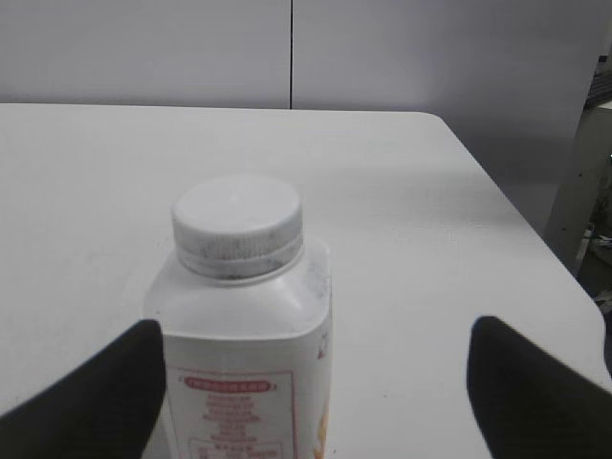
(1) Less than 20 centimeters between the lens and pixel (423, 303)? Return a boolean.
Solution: false
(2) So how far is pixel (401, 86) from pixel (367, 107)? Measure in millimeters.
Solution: approx. 57 millimeters
